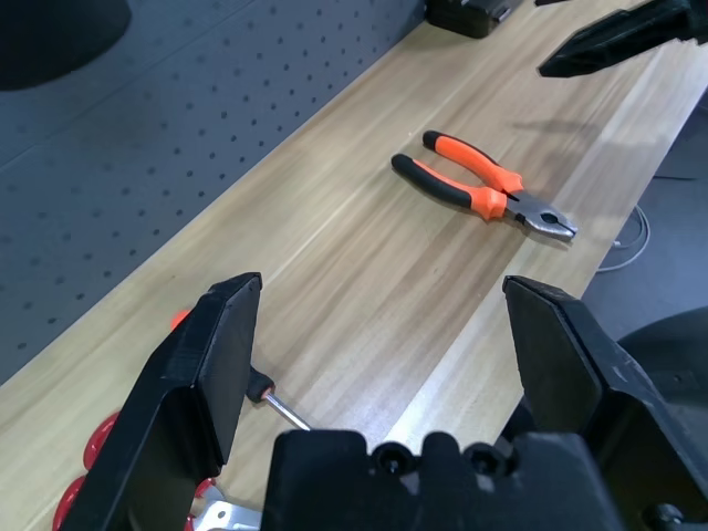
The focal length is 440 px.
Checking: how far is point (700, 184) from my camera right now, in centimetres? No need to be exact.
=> It's about 107 cm away.
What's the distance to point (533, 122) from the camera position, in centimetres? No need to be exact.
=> Maybe 40 cm.
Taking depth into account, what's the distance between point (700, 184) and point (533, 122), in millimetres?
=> It comes to 970 mm.
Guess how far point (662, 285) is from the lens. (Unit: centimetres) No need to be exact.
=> Roughly 94 cm from the viewpoint.
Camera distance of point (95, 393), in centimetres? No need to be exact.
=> About 29 cm.
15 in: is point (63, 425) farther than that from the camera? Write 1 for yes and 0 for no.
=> 0
